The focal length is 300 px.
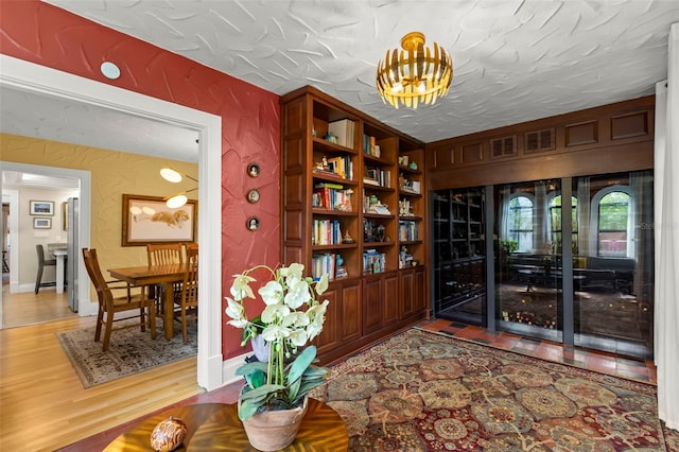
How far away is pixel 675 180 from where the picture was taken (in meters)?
1.97

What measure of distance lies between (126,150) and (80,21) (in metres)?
3.58

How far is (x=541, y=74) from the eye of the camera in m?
2.62

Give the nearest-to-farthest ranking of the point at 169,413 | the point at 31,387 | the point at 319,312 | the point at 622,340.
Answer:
the point at 319,312
the point at 169,413
the point at 31,387
the point at 622,340

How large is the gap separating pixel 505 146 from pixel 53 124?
576cm

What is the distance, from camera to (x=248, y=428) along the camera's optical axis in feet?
3.59

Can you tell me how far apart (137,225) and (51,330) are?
190 centimetres

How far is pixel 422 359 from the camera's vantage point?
10.2 ft

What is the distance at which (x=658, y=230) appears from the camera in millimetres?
2715

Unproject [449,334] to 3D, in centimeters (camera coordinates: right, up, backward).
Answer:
(140, -138, -384)

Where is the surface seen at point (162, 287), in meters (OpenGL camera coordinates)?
(-2.30, -0.79, -3.92)

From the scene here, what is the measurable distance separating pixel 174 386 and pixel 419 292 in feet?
10.6

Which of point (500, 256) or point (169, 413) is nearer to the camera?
point (169, 413)

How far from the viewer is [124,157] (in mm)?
5105

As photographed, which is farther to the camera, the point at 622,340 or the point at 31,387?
the point at 622,340

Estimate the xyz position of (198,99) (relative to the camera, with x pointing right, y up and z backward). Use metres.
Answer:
(-1.17, 1.05, -2.51)

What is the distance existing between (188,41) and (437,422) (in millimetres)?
3232

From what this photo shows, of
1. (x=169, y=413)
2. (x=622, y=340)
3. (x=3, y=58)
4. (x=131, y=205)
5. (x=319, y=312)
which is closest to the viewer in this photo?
(x=319, y=312)

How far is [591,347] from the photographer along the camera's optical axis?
3410 millimetres

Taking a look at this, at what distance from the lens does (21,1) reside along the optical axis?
1.74m

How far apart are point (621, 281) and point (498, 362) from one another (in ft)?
5.64

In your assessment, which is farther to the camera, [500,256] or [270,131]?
[500,256]

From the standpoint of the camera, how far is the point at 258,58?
241 cm
